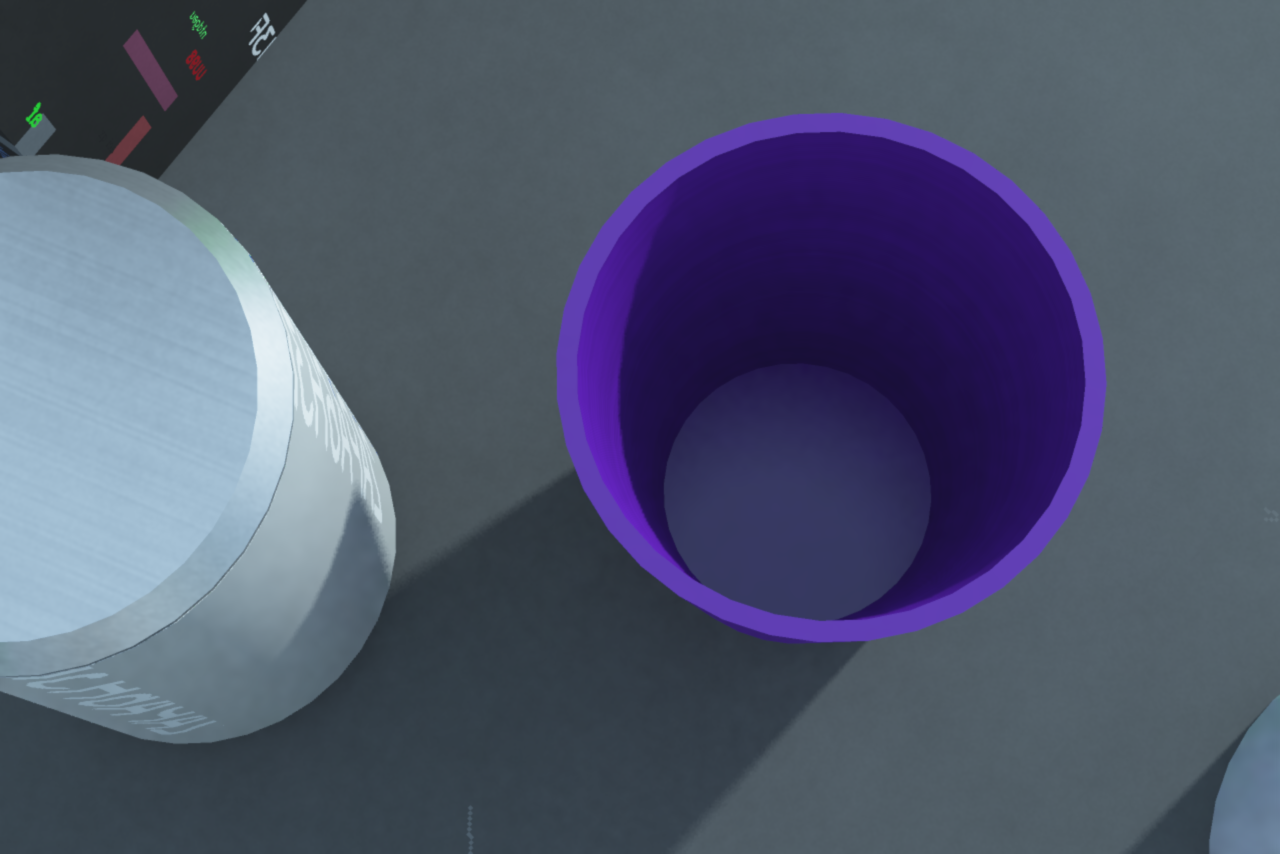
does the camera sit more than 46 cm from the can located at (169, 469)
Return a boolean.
false
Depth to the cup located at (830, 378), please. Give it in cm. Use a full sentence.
From where the picture was taken, the cup located at (830, 378) is about 37.9 cm away.
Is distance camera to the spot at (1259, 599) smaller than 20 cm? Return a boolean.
false
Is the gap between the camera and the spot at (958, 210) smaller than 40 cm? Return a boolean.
true
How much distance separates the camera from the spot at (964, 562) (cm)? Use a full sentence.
Along the camera's viewing axis, the spot at (964, 562) is 31.6 cm out.
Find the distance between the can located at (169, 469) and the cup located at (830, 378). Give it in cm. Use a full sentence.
Measured in 3D, the distance from the can located at (169, 469) to the cup located at (830, 378) is 14.9 cm.
